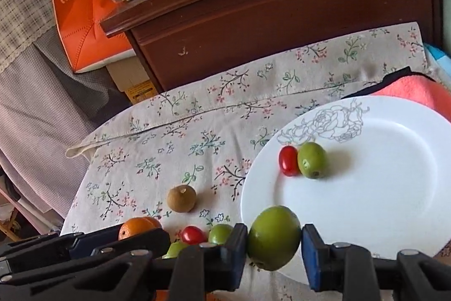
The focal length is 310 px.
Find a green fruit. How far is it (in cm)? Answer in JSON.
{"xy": [273, 240], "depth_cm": 13.0}
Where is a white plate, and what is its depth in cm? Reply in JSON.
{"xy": [396, 189], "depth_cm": 24.1}
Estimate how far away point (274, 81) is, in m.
0.41
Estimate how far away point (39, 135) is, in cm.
52.6
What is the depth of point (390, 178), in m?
0.25
